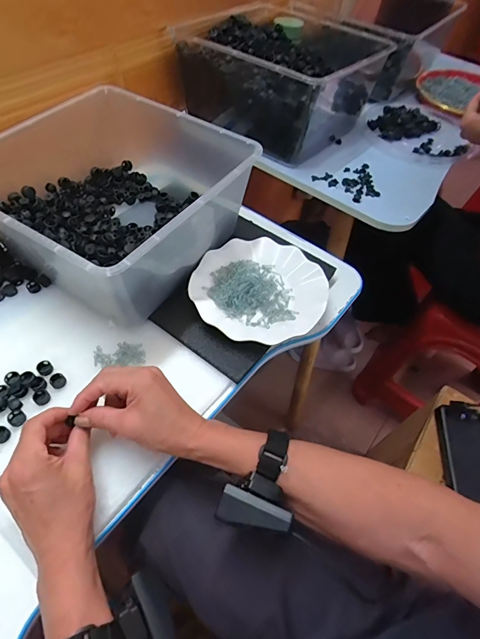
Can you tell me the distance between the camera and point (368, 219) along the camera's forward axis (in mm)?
594

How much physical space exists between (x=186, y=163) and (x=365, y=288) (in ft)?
1.967

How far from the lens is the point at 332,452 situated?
0.383m

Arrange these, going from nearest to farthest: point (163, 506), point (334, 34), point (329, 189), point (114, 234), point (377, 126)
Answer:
point (163, 506) < point (114, 234) < point (329, 189) < point (377, 126) < point (334, 34)

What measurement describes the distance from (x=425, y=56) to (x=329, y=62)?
333mm

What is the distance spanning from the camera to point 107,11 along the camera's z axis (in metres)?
0.549

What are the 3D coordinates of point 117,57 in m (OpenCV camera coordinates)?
(-0.192, -0.413, 0.597)

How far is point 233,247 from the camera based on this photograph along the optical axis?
1.892 feet

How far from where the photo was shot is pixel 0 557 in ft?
1.178

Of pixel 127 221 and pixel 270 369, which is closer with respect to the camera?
pixel 127 221

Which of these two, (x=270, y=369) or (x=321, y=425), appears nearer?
(x=321, y=425)

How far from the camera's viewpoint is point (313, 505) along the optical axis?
36.0 cm

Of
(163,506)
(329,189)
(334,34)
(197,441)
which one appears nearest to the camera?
(197,441)

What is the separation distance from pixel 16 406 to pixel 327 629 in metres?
0.405

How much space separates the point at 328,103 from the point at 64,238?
0.629 meters

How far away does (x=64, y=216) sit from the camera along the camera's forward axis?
1.864ft

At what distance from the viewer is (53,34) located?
0.513 meters

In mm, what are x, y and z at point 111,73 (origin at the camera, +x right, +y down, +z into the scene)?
(-204, -392, 605)

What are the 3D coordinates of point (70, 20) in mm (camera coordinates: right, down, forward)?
(-231, -406, 516)

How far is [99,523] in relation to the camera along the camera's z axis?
0.370 m

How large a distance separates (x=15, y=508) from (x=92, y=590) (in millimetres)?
97

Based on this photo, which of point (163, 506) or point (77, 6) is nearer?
point (163, 506)

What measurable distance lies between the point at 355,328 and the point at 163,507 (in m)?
1.063
